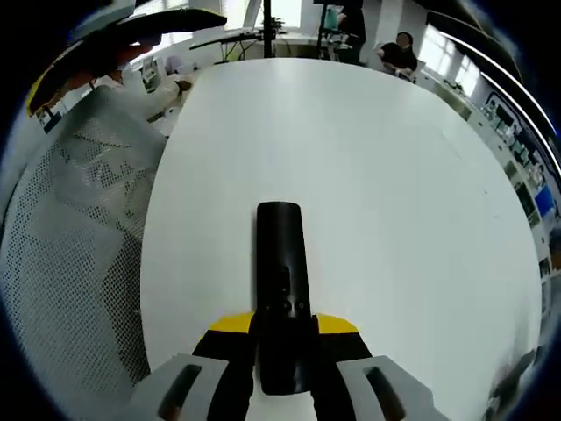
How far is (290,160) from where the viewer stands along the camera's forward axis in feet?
0.662

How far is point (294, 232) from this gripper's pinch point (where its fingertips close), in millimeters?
50

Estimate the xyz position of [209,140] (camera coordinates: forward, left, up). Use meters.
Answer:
(0.219, 0.099, 0.113)

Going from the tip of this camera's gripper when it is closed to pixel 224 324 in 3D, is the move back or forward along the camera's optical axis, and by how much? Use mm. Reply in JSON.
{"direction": "back", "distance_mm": 43}

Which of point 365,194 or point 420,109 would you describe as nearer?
point 365,194

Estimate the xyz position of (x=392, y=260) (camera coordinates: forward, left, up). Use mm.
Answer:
(150, -103, -35)

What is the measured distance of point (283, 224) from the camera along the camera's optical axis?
0.136m

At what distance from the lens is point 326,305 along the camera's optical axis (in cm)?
13.3

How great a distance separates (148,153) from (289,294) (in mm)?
261

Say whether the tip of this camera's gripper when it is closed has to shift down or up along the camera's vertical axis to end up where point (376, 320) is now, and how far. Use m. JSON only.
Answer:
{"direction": "down", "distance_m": 0.026}

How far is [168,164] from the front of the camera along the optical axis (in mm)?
197

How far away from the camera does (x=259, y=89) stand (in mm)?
305

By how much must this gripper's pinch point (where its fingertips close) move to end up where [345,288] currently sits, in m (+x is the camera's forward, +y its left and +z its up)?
(0.011, -0.041, 0.002)

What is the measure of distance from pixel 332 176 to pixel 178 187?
17.2 cm

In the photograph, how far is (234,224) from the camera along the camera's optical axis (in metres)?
0.163

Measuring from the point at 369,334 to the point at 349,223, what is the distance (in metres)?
0.103

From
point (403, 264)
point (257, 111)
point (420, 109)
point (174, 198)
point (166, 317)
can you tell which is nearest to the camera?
point (166, 317)

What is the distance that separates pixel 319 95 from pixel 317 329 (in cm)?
38.3

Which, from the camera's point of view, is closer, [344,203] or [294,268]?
[294,268]

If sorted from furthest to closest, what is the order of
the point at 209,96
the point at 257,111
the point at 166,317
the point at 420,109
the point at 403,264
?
the point at 420,109, the point at 209,96, the point at 257,111, the point at 403,264, the point at 166,317

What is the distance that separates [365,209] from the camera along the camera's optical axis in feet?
0.573

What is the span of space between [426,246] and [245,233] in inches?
7.47

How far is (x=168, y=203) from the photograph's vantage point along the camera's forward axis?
0.171 m

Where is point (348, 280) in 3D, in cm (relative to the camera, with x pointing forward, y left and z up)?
(14.2, -5.5, -4.7)

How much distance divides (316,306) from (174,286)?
12.0cm

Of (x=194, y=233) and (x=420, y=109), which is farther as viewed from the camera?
(x=420, y=109)

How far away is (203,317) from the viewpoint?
0.407 ft
